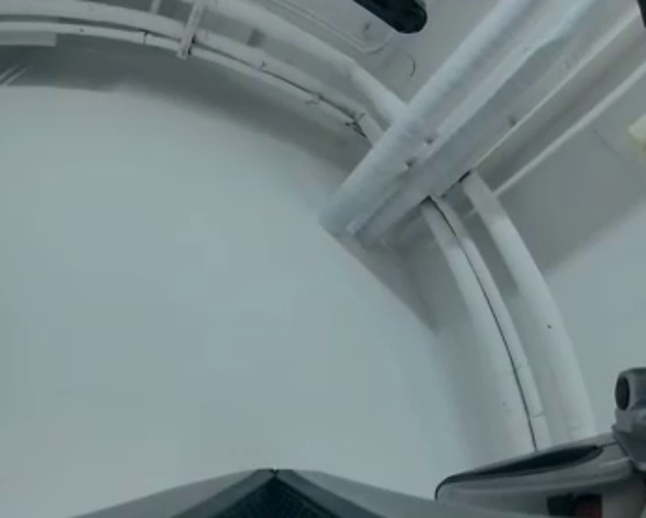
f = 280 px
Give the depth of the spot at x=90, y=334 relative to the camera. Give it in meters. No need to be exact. Close to 0.44 m.
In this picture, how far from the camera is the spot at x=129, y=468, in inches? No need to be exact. The camera is 13 in from the spot at x=129, y=468.
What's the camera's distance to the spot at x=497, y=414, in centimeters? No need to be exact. 88 cm, roughly.
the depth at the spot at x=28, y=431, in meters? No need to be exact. It's 0.26 m away.
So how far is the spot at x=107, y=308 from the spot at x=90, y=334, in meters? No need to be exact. About 0.07 m.
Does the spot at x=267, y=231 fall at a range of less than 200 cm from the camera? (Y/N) Y.
